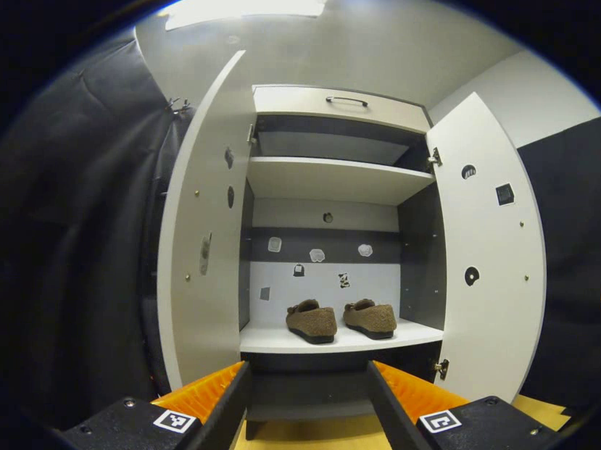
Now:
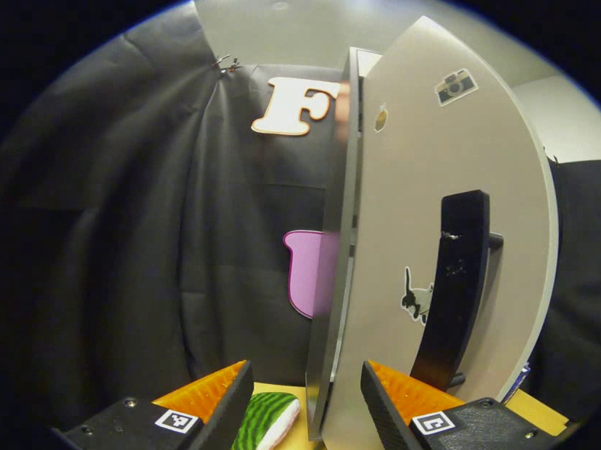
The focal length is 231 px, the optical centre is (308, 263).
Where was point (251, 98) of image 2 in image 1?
hidden
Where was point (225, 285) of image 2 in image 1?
hidden
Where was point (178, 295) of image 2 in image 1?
[139, 301]
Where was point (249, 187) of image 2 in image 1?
hidden
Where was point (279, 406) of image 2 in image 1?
hidden
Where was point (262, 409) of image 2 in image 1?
hidden
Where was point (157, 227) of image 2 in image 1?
[122, 244]
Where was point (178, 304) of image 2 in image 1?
[139, 308]
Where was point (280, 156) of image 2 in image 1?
hidden
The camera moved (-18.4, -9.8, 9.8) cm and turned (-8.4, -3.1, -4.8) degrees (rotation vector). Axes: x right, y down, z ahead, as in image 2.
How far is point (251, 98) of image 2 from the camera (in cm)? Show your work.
Match in image 1: hidden, so can't triangulate
Depth by eye ≈ 58.9 cm
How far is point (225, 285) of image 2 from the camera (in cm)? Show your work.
Match in image 1: hidden, so can't triangulate
Depth by eye ≈ 67.8 cm
